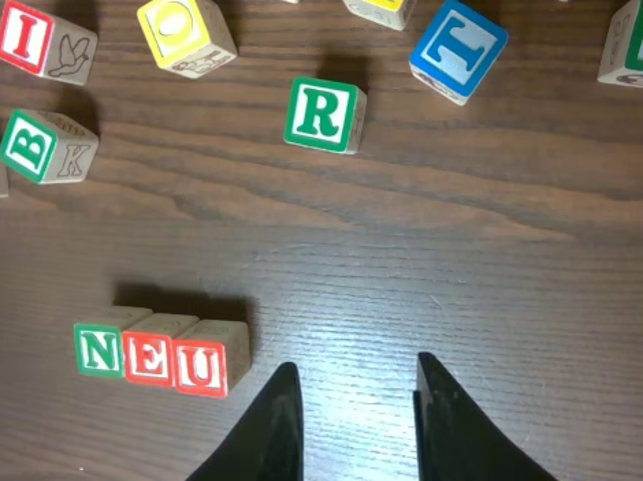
Q: how far to the light-wood cube at pixel [45, 45] from the fingertips
Tell me briefly.
A: About 0.232 m.
Q: how far to the green-lettered cube at pixel [329, 103] from the fingertips
Tell me briefly.
A: About 0.136 m.
